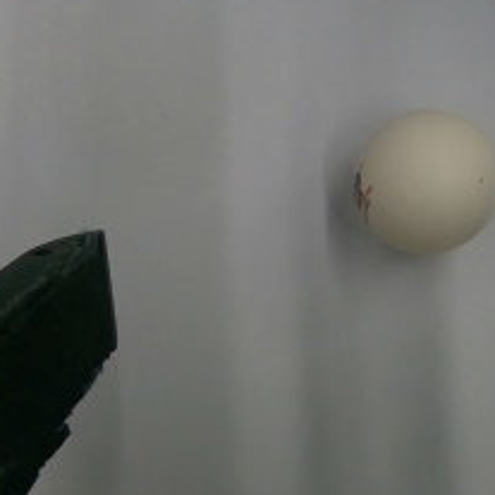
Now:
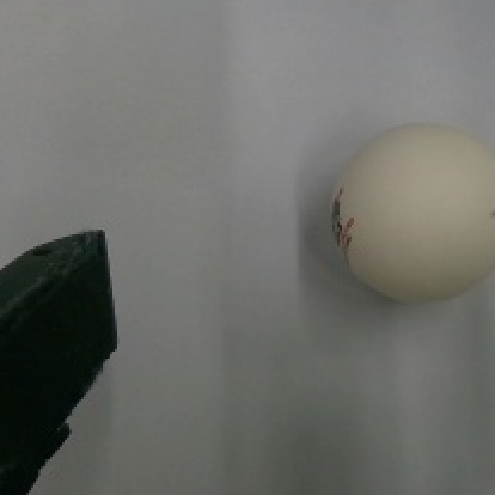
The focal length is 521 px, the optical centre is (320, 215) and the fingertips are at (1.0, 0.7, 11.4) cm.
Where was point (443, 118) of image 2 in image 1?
[445, 106]
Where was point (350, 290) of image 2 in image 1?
[370, 249]
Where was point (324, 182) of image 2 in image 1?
[345, 160]
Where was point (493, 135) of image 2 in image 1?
[488, 120]
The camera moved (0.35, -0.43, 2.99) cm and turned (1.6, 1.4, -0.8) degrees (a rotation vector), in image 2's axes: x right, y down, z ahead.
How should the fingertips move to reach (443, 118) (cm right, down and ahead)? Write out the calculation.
Match in image 1: (445, 106)
Lens distortion: small
Corrected for the turn = (445, 106) rotated by (-1.6, -1.4, 0.8) degrees = (432, 123)
Shift in x = 432 - 443 = -11 px
Pixels from centre = 432 - 320 = 112 px
Depth = (focal length × move right - pixels from centre × move ahead) / shift = (521 × 0.35 - 112 × 2.99) / (-11) = (182.35 - 334.88) / (-11) = -152.53 / (-11) = 13.9 cm
Right of the camera = (x - centre x) × depth / focal length = (443 - 320) × 13.9 / 521 = 3.3 cm
Down from the camera = (y - centre y) × depth / focal length = (118 - 215) × 13.9 / 521 = -2.6 cm
From the fingertips = (right, down, depth) - fingertips = (3.3, -2.6, 13.9) - (1.0, 0.7, 11.4) = (2.3, -3.3, 2.5) cm
Would the fingertips close on that exact spot? no
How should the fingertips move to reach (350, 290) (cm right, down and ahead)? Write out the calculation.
Match in image 1: (370, 249)
Lens distortion: small
Corrected for the turn = (370, 249) rotated by (-1.6, -1.4, 0.8) degrees = (357, 264)
Shift in y = 264 - 290 = -26 px
Pixels from centre = 264 - 215 = 49 px
Depth = (focal length × move down - pixels from centre × move ahead) / shift = (521 × (-0.43) - 49 × 2.99) / (-26) = (-224.03 - 146.51) / (-26) = -370.54 / (-26) = 14.3 cm
Right of the camera = (x - centre x) × depth / focal length = (350 - 320) × 14.3 / 521 = 0.8 cm
Down from the camera = (y - centre y) × depth / focal length = (290 - 215) × 14.3 / 521 = 2.1 cm
From the fingertips = (right, down, depth) - fingertips = (0.8, 2.1, 14.3) - (1.0, 0.7, 11.4) = (-0.2, 1.4, 2.9) cm
Would the fingertips close on that exact spot? no
